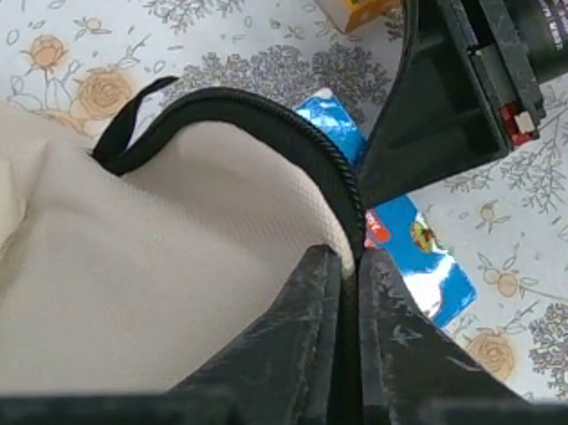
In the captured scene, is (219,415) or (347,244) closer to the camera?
(219,415)

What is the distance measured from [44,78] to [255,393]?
375 millimetres

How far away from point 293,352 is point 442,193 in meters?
0.352

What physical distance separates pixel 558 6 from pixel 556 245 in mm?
149

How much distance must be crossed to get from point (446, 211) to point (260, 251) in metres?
0.272

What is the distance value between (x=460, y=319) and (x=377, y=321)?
0.319m

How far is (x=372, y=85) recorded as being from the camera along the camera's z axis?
45.0 cm

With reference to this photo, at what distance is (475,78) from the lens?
0.346 meters

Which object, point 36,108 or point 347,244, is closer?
point 347,244

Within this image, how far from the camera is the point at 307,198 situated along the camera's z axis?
5.98 inches

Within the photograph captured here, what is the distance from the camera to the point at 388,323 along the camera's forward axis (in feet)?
0.335

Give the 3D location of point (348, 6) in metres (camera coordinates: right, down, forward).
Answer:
(0.038, -0.119, 0.440)

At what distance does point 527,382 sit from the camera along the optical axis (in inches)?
15.83

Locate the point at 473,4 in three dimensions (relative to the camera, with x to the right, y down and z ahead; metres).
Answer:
(0.086, -0.095, 0.340)

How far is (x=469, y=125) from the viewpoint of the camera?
0.360m

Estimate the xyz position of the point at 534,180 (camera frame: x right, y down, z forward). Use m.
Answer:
(0.148, -0.018, 0.443)

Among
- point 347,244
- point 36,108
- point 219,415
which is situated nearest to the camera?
point 219,415

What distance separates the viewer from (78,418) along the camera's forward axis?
36 millimetres

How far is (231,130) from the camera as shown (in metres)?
0.171

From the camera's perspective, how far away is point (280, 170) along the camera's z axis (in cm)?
15.8

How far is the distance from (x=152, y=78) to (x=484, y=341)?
0.753 feet

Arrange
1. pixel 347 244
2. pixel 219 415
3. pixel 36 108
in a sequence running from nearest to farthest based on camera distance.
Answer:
pixel 219 415 → pixel 347 244 → pixel 36 108
